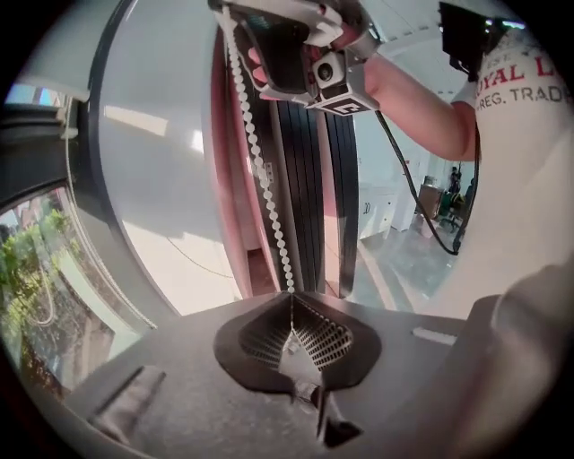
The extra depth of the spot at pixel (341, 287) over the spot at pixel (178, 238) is 560 millimeters.
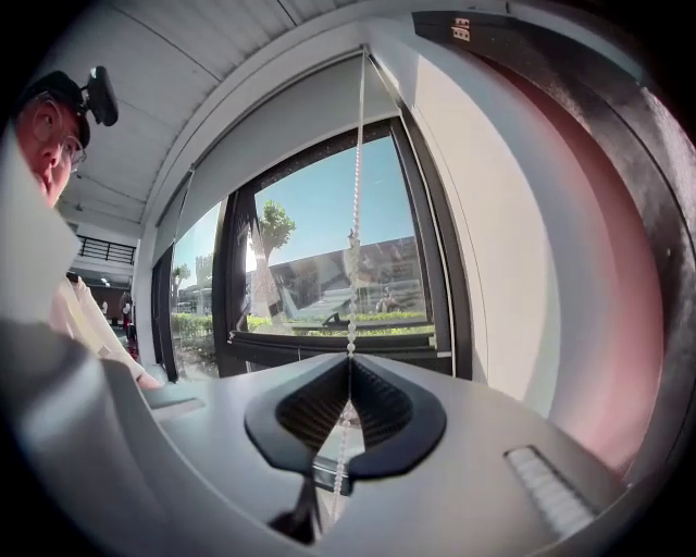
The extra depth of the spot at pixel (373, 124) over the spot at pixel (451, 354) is 163 millimeters.
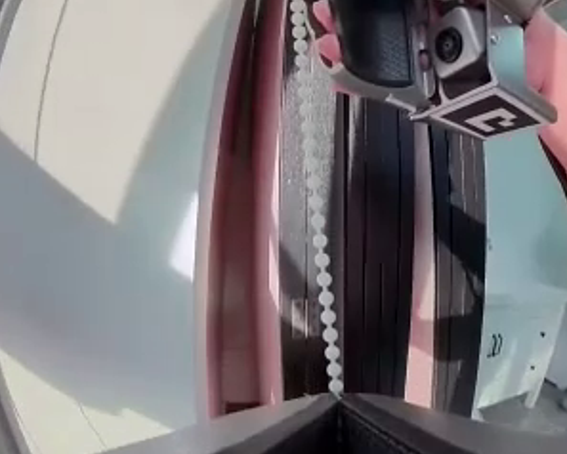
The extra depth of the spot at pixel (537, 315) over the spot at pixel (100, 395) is 889 millimeters.
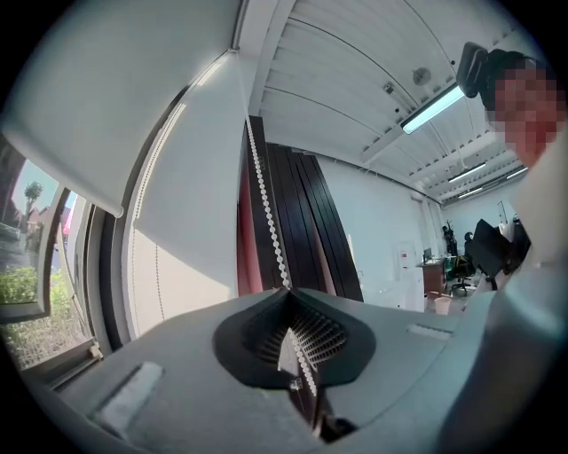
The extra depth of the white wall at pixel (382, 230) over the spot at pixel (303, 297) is 1819 millimeters.
